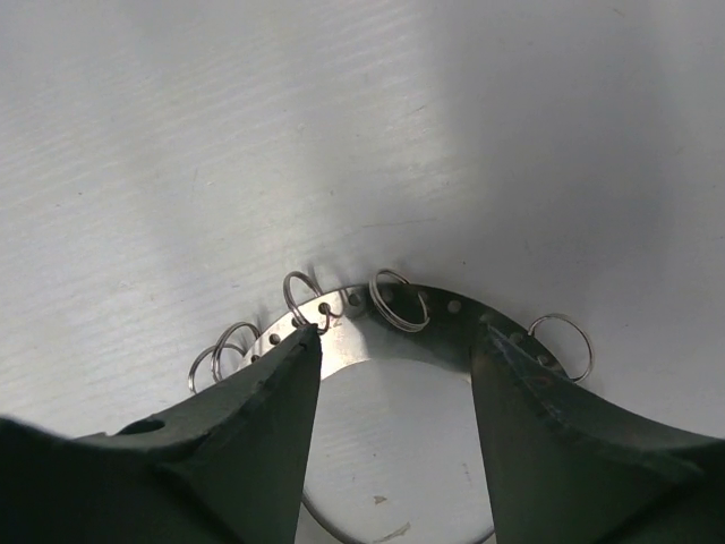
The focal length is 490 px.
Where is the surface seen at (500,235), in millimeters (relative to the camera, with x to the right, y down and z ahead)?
(44, -12, 154)

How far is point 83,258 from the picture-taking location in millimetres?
190

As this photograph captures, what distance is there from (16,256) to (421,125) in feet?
0.535

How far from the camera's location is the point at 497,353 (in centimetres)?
11.3

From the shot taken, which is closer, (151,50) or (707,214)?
(707,214)

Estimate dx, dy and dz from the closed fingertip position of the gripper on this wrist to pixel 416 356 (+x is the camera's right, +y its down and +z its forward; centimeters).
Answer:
(0.9, 1.0, 2.1)

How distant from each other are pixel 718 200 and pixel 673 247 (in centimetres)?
1.8

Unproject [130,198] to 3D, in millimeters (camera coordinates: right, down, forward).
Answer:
(-82, -26, 180)

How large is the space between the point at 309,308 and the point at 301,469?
0.063 meters

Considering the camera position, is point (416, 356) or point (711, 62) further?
point (416, 356)

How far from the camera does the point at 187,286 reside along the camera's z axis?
183 mm

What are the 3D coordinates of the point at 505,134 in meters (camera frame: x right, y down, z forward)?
(0.044, -0.042, 0.146)

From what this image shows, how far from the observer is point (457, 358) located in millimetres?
167

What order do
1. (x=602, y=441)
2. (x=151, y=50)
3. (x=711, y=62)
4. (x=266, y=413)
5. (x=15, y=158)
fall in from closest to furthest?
(x=602, y=441) → (x=266, y=413) → (x=711, y=62) → (x=151, y=50) → (x=15, y=158)

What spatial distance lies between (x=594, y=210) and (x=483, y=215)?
3.4 cm

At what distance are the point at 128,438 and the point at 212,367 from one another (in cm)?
12.4

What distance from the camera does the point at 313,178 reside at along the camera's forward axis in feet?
0.535

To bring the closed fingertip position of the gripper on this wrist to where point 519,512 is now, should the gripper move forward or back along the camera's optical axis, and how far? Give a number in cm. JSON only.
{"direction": "back", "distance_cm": 6.3}

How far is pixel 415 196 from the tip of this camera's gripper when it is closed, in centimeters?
4.5

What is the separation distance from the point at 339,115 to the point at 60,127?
10.2 centimetres

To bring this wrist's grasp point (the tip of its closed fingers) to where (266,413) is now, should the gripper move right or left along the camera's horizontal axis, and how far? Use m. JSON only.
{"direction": "left", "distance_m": 0.027}

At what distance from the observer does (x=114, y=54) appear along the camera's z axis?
0.553 ft

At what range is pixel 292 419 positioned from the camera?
10.8cm

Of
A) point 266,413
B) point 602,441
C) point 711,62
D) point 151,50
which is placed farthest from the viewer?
point 151,50

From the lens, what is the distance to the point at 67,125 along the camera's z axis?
179mm

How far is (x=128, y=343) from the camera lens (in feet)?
0.640

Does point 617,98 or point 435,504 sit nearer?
point 617,98
